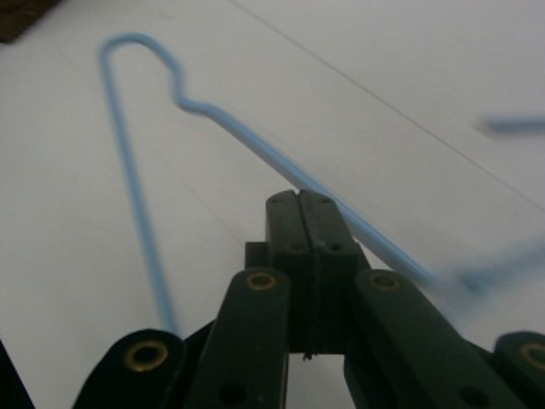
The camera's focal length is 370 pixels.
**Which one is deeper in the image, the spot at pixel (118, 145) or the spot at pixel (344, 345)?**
That's the spot at pixel (118, 145).

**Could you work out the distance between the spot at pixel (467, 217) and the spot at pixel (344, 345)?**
It's about 9.7 cm.

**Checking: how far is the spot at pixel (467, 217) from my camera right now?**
About 14.8 cm from the camera.

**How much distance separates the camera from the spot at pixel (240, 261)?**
Depth: 15.7 cm.

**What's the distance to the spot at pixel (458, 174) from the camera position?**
15.4 cm, roughly.

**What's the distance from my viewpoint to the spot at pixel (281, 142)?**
Somewhere near 17.4 cm.

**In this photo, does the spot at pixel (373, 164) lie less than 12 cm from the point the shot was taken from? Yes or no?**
No

